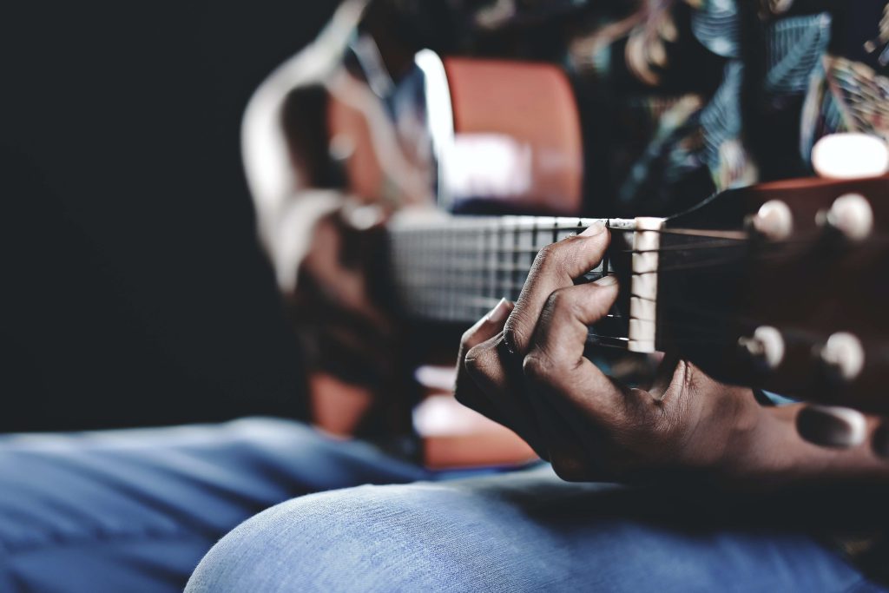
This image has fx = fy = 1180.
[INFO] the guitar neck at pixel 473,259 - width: 4.3 cm.
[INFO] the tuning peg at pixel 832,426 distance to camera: 31.2 cm.
